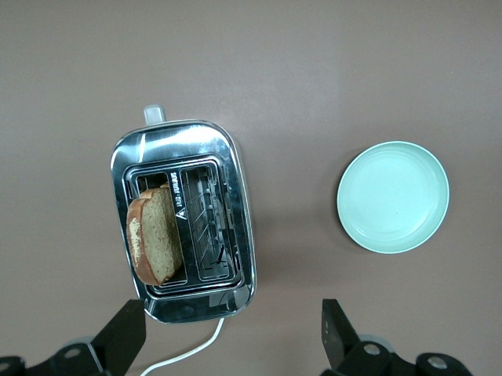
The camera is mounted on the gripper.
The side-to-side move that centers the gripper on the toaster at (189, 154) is 6.3 centimetres left.
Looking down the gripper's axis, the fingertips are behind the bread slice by 17.2 centimetres.
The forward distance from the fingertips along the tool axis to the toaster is 19.2 centimetres.
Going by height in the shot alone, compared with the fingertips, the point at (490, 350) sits lower.
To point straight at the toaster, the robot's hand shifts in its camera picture up.
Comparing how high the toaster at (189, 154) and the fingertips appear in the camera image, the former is higher.
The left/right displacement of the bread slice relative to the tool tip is 10.0 centimetres left.
